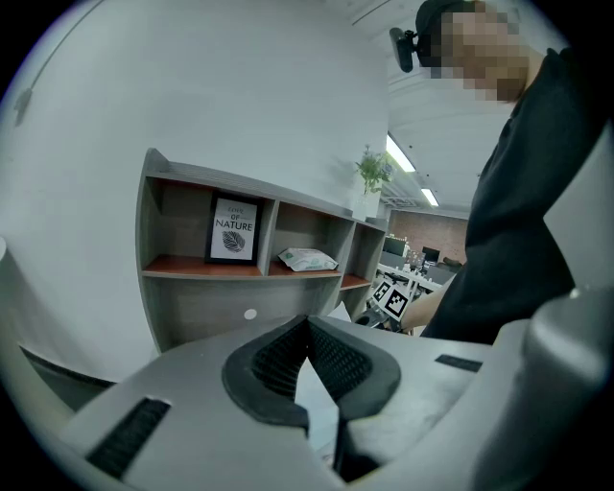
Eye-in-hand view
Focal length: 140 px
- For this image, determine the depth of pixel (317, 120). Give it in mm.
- It's about 476 millimetres away.
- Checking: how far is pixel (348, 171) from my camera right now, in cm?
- 62.4 centimetres, roughly.
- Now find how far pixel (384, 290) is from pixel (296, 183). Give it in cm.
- approx 44.6 centimetres
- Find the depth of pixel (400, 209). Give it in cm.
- Roughly 467.2 centimetres.
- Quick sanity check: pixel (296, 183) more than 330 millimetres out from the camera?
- Yes
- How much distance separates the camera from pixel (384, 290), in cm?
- It's 34.0 centimetres away.
